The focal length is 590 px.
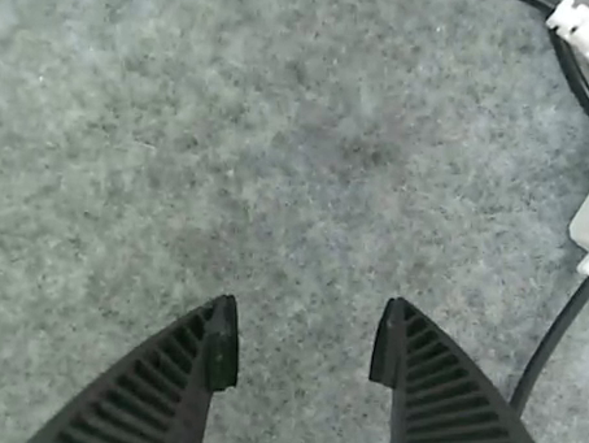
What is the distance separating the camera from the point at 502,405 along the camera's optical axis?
3.80 inches

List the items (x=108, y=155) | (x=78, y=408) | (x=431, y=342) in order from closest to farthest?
(x=78, y=408), (x=431, y=342), (x=108, y=155)

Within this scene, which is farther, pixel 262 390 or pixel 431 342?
pixel 262 390

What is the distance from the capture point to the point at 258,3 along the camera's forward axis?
0.147 meters

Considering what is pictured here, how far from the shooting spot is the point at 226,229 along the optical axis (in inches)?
5.52

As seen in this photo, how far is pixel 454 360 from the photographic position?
108 mm

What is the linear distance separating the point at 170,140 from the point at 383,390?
7.9cm

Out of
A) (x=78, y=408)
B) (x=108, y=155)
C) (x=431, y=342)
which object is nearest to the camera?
(x=78, y=408)

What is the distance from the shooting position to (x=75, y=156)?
0.135m

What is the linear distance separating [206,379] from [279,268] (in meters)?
0.038

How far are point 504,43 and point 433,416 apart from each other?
107 mm

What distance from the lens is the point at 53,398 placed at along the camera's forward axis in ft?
0.424

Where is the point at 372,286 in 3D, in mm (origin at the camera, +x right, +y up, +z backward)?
(19, -16, -146)

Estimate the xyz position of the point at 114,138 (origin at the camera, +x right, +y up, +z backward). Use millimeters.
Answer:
(-42, 20, -137)

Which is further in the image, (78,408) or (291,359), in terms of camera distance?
(291,359)

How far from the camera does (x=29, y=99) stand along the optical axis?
0.438 feet

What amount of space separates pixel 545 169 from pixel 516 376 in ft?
0.178

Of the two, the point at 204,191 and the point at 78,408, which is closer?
the point at 78,408

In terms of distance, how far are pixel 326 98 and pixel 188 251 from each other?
0.169 feet

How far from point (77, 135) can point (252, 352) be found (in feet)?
0.214

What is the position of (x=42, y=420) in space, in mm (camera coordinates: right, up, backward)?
(-56, -44, -128)

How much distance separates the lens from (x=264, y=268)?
141 mm

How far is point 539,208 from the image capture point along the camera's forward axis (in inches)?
6.22
